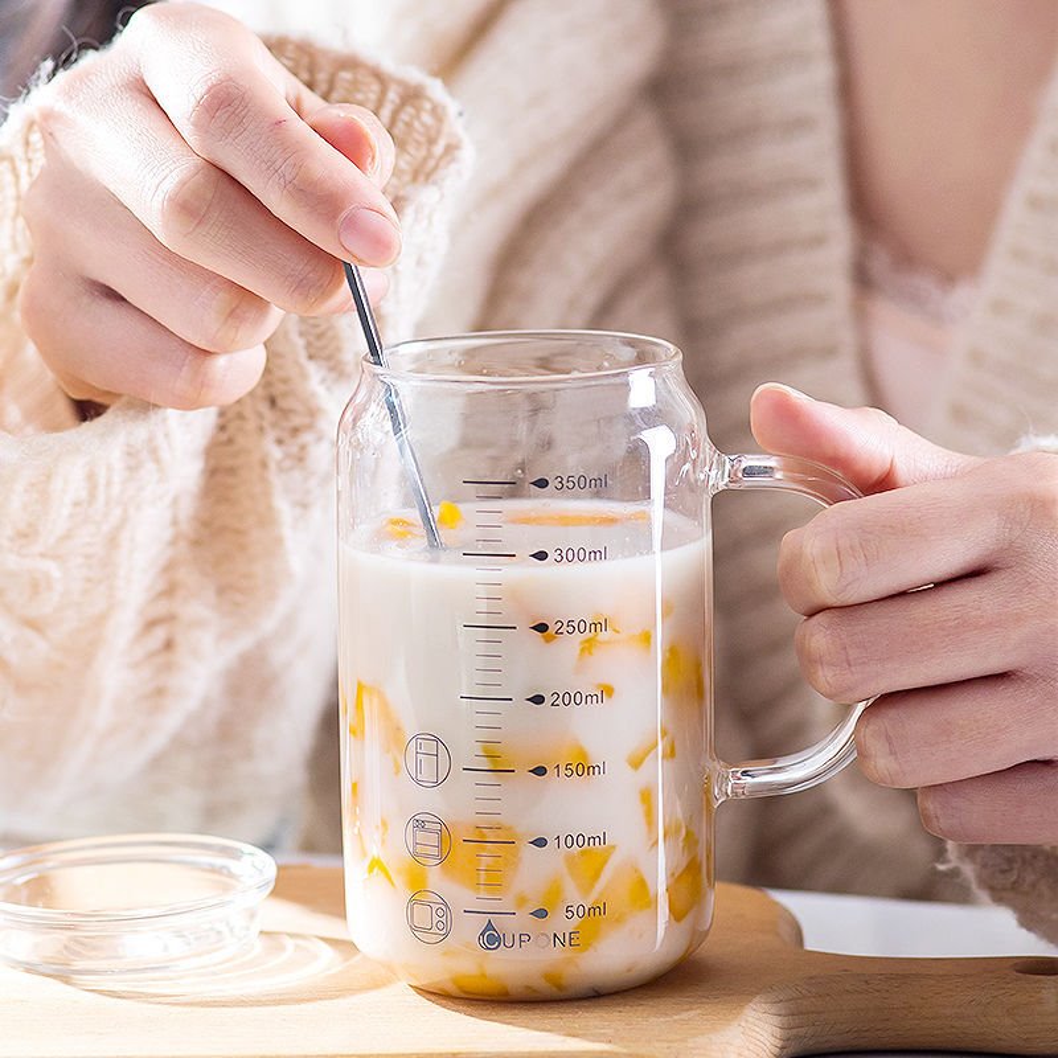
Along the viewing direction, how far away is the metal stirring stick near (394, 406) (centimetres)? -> 43
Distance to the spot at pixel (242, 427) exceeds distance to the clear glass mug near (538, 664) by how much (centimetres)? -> 13
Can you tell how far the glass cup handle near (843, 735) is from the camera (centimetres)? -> 46
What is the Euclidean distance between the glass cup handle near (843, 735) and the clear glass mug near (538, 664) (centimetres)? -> 7
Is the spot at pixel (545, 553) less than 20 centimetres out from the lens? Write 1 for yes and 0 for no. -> 0
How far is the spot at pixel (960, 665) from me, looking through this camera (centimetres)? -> 43
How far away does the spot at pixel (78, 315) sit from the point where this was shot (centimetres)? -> 49
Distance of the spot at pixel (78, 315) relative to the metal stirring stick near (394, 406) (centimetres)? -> 10
